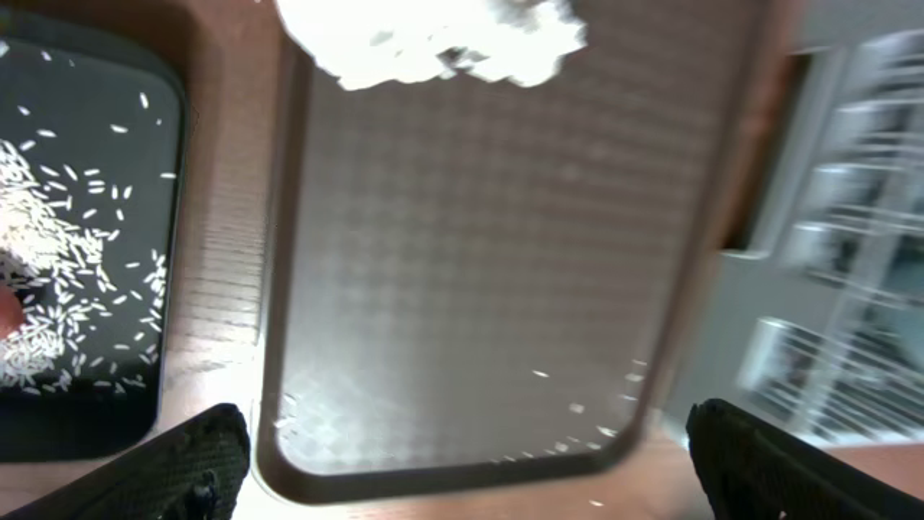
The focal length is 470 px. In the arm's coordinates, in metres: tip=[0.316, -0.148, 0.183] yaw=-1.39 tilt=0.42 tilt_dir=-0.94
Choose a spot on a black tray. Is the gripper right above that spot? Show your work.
Black tray: pixel (78, 72)
Going straight down, the gripper lands at: (339, 234)
Gap right in the image ≈ -0.106 m
Gap up in the image ≈ 0.079 m
Image right, in the arm's axes = (cos(yaw), sin(yaw)) = (cos(-1.39), sin(-1.39)) = (0.180, -0.984)
Image up, in the arm's axes = (-sin(yaw), cos(yaw)) = (0.984, 0.180)
Move = gap right * image right + gap up * image up = -0.106 * (0.180, -0.984) + 0.079 * (0.984, 0.180) = (0.059, 0.119) m
Goal = tip + move = (0.316, -0.148) + (0.059, 0.119) = (0.375, -0.029) m
Distance to move = sqrt(0.059^2 + 0.119^2) = 0.133 m
Lined up (within 0.02 m)? 0.133 >= 0.02, so no
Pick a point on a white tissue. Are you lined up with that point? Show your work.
White tissue: pixel (377, 41)
Going straight down, the gripper lands at: (339, 234)
Gap right in the image ≈ 0.021 m
Gap up in the image ≈ 0.098 m
Image right, in the arm's axes = (cos(yaw), sin(yaw)) = (cos(-1.39), sin(-1.39)) = (0.180, -0.984)
Image up, in the arm's axes = (-sin(yaw), cos(yaw)) = (0.984, 0.180)
Move = gap right * image right + gap up * image up = 0.021 * (0.180, -0.984) + 0.098 * (0.984, 0.180) = (0.100, -0.003) m
Goal = tip + move = (0.316, -0.148) + (0.100, -0.003) = (0.416, -0.151) m
Distance to move = sqrt(0.100^2 + (-0.003)^2) = 0.100 m
Lined up (within 0.02 m)? 0.100 >= 0.02, so no
